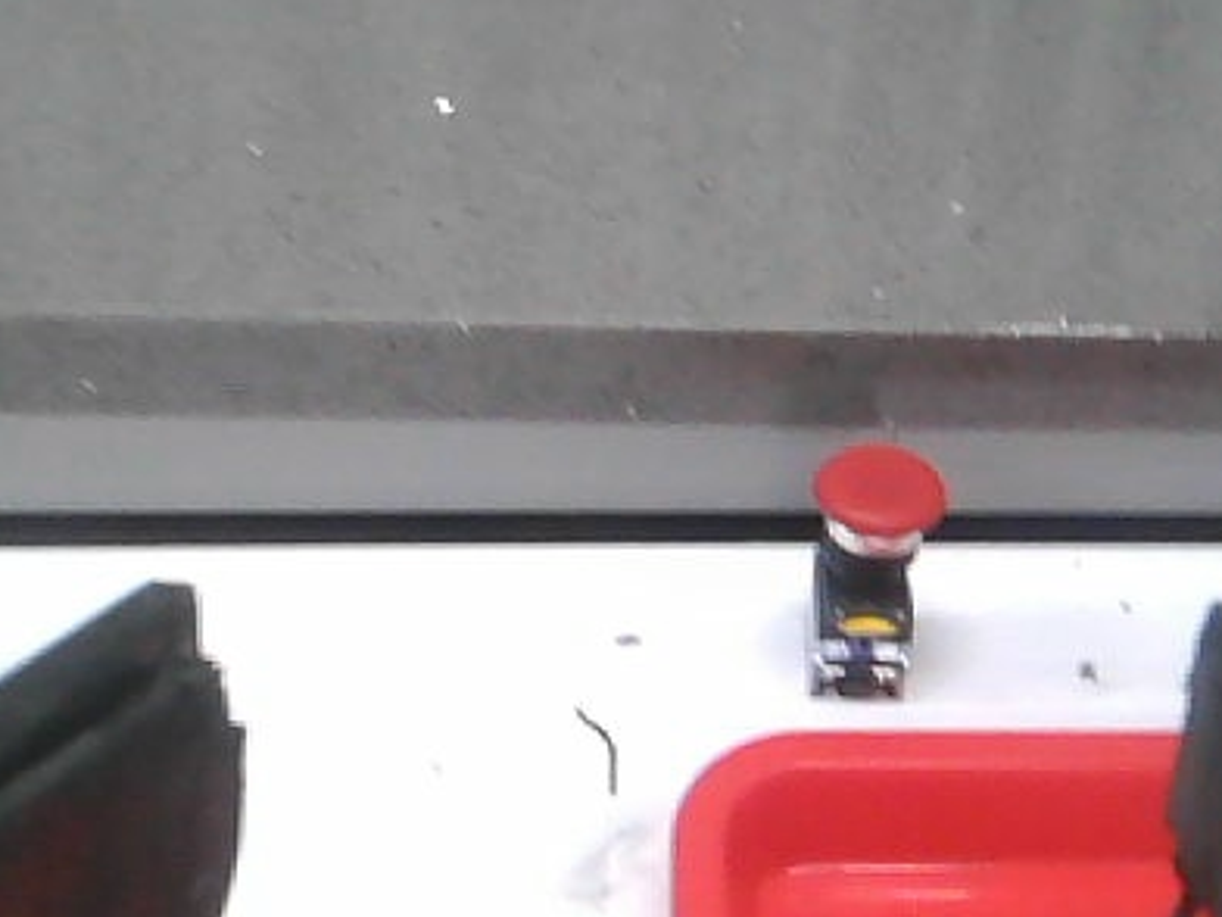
The dark-red cap is approximately thirty-nine millimetres in width.
Looking through the camera, the dark-red cap is about four hundred fifty-one millimetres away.
